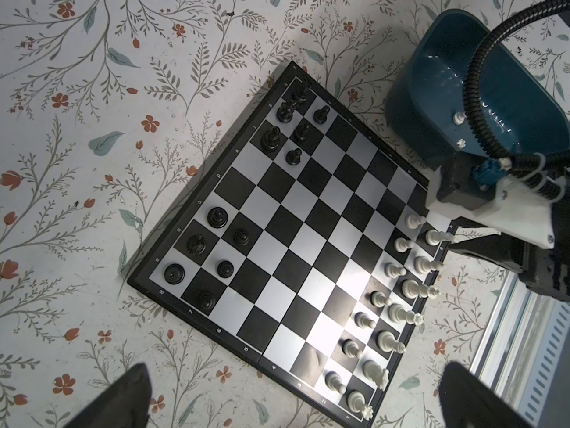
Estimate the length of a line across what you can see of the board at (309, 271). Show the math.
Real size ≈ 27.9 cm
Edges: (244, 360), (397, 154)
Size in the image = sqrt((397 - 244)^2 + (360 - 154)^2) = 257 px
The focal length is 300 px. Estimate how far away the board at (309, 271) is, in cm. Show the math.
Distance = focal length * real size / size in the image = 300 * 27.9 / 257 = 32.6 cm
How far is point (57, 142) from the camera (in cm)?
27.9
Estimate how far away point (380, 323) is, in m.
0.331
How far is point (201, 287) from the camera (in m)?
0.284
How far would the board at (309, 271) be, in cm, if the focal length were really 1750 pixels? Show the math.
Distance = focal length * real size / size in the image = 1750 * 27.9 / 257 = 190.0 cm
